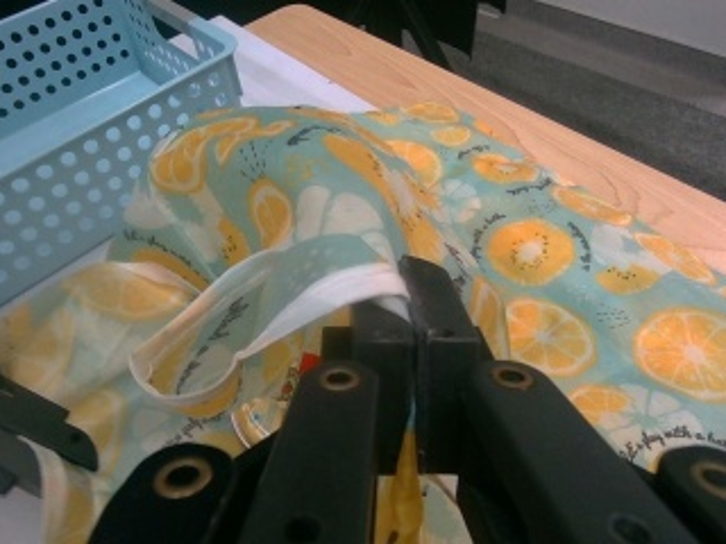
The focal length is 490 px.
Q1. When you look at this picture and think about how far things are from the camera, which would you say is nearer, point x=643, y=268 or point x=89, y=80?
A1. Point x=643, y=268

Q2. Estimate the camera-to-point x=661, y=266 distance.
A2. 10.9 inches

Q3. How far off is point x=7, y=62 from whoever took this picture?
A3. 15.8 inches

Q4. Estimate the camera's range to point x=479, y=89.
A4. 17.2 inches

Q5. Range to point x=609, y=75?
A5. 56.1 inches

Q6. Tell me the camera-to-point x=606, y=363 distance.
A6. 9.8 inches

